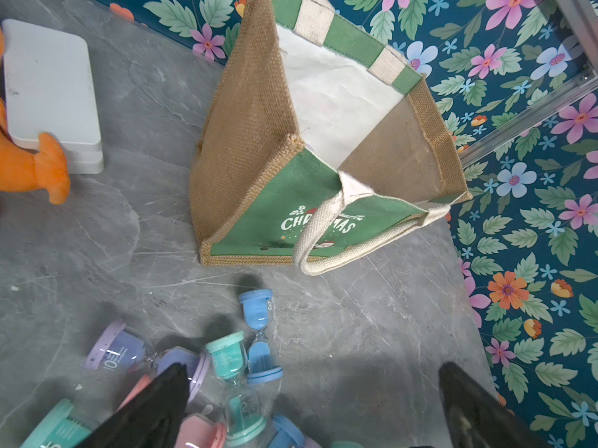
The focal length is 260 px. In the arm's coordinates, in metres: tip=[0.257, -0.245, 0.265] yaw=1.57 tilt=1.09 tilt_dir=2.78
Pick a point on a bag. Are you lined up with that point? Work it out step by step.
Bag: pixel (326, 145)
Where the gripper would land, going straight down: (188, 380)
Offset right in the picture ~ 0.130 m
Offset up in the picture ~ 0.332 m
Picture right, in the arm's axes = (cos(yaw), sin(yaw)) = (cos(1.57), sin(1.57)) = (0.001, 1.000)
Picture up, in the arm's axes = (-sin(yaw), cos(yaw)) = (-1.000, 0.001)
Move = offset right * picture right + offset up * picture up = 0.130 * (0.001, 1.000) + 0.332 * (-1.000, 0.001) = (-0.332, 0.130) m
Goal = tip + move = (0.257, -0.245) + (-0.332, 0.130) = (-0.075, -0.115) m
Distance to move = sqrt((-0.332)**2 + 0.130**2) = 0.357 m
Lined up (within 0.02 m)? 0.357 >= 0.02, so no
